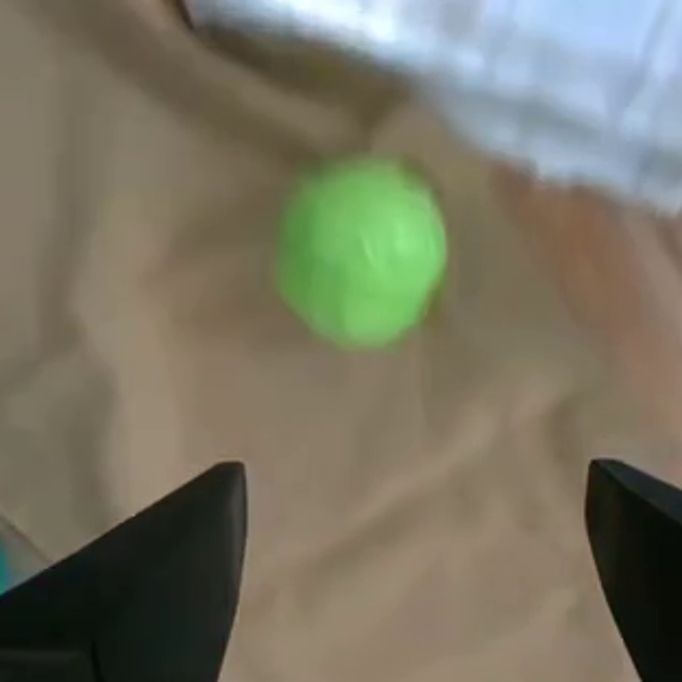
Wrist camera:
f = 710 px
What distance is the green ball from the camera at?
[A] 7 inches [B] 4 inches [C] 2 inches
A
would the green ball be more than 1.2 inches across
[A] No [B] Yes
B
